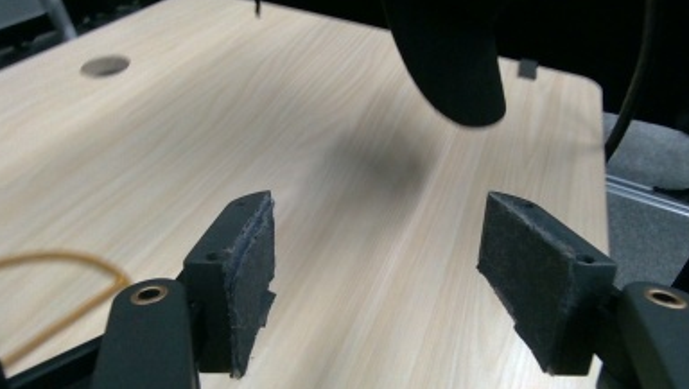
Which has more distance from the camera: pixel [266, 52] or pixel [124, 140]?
pixel [266, 52]

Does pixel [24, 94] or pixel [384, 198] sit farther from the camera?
pixel [24, 94]

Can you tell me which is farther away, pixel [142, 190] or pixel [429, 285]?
pixel [142, 190]

